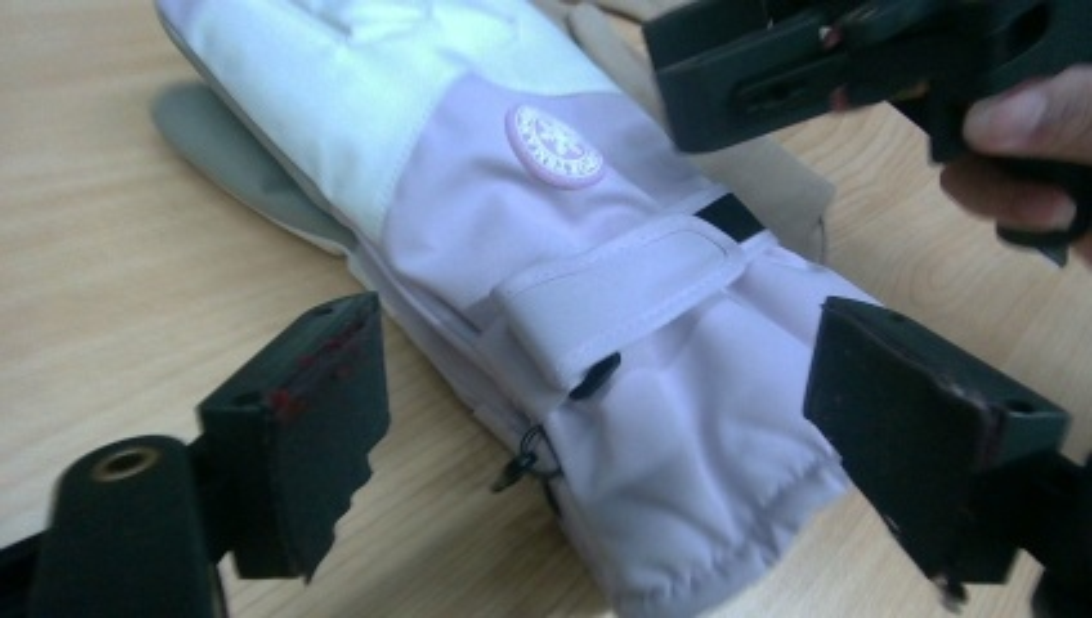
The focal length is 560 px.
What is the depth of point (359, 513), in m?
0.15
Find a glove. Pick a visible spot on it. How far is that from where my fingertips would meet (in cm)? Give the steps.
Where the fingertips would meet: pixel (593, 346), depth ~ 11.4 cm
Glove: pixel (611, 320), depth ~ 12.7 cm
Ahead = object depth - fingertip depth = 12.7 - 11.4 = 1.3 cm
Right of the fingertips ~ 0.5 cm
Down from the fingertips ~ -0.5 cm
Total distance = sqrt(ahead**2 + right**2 + down**2) = sqrt(1.3**2 + 0.5**2 + (-0.5)**2) = 1.5 cm
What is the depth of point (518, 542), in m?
0.16
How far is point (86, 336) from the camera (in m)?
0.16
